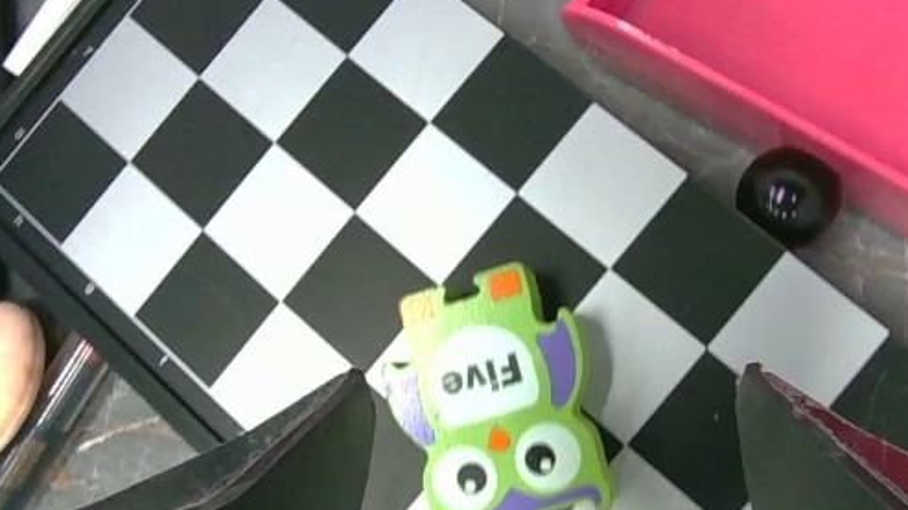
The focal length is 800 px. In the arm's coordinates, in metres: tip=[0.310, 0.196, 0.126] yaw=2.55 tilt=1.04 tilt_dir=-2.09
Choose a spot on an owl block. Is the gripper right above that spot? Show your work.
Owl block: at (487, 389)
Where the gripper would land: (584, 396)
Gap right in the picture ≈ -0.026 m
Gap up in the picture ≈ 0.002 m
Picture right, in the arm's axes = (cos(yaw), sin(yaw)) = (cos(2.55), sin(2.55)) = (-0.830, 0.558)
Picture up, in the arm's axes = (-sin(yaw), cos(yaw)) = (-0.558, -0.830)
Move = gap right × picture right + gap up × picture up = -0.026 × (-0.830, 0.558) + 0.002 × (-0.558, -0.830) = (0.020, -0.016) m
Goal = tip + move = (0.310, 0.196) + (0.020, -0.016) = (0.330, 0.180) m
Length of the move = √(0.020² + (-0.016)²) = 0.026 m
Lined up (within 0.02 m)? 0.026 ≥ 0.02, so no
